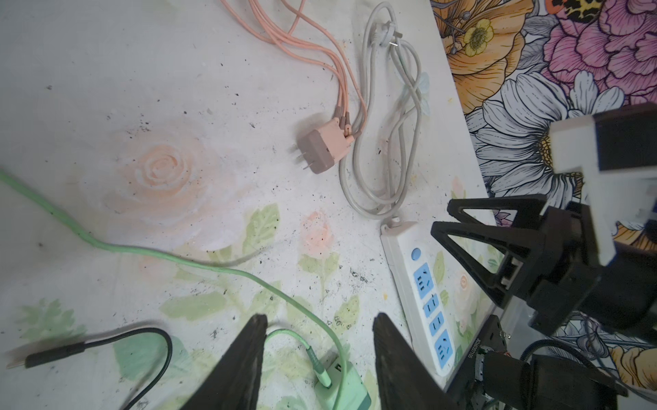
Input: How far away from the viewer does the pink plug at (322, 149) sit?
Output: Its depth is about 9.6 in.
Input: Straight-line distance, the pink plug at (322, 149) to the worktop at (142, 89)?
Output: ~6.3 in
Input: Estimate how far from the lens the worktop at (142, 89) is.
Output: The camera is 7.3 in from the worktop at (142, 89).
